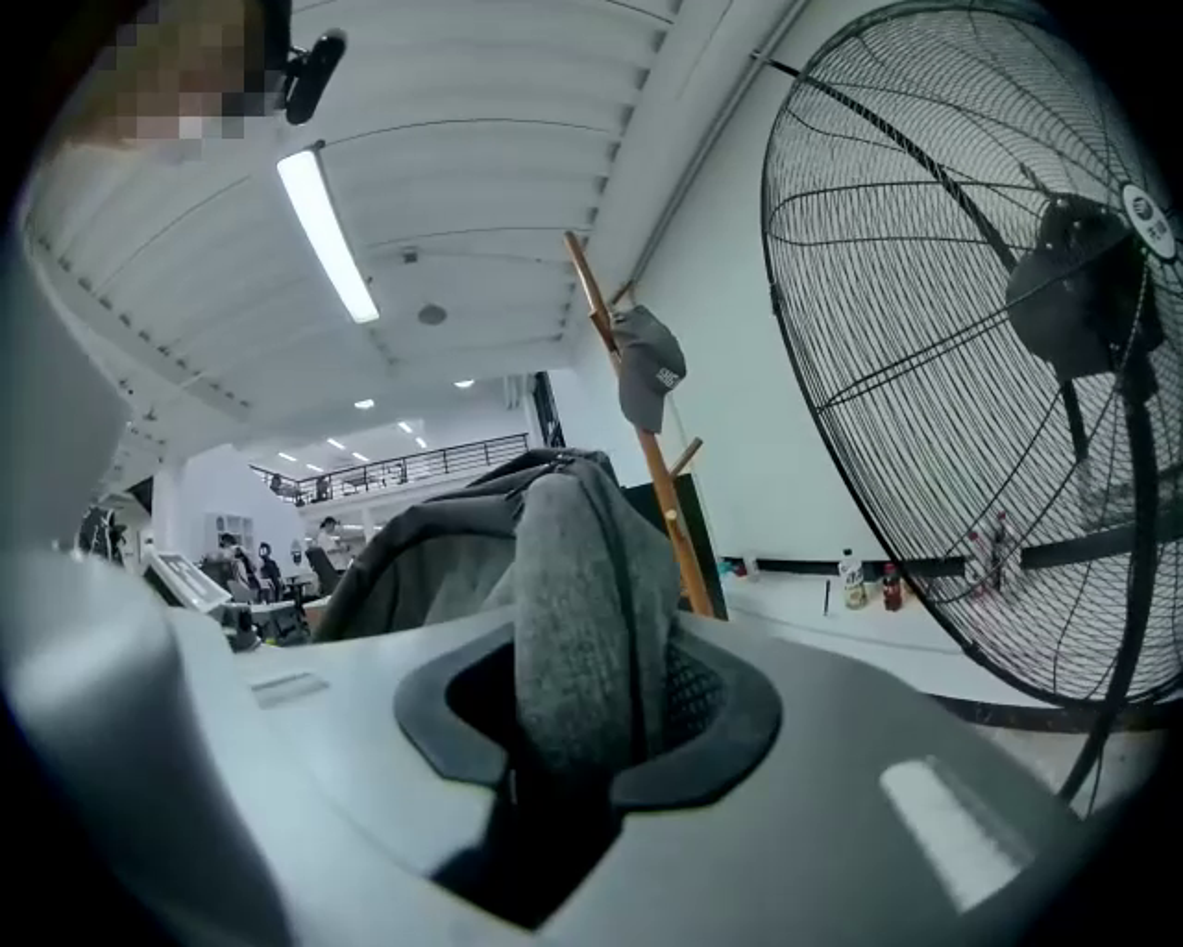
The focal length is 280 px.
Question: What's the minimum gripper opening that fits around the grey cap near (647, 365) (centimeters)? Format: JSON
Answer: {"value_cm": 12.1}

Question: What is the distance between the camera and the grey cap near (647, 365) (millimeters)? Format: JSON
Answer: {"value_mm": 482}

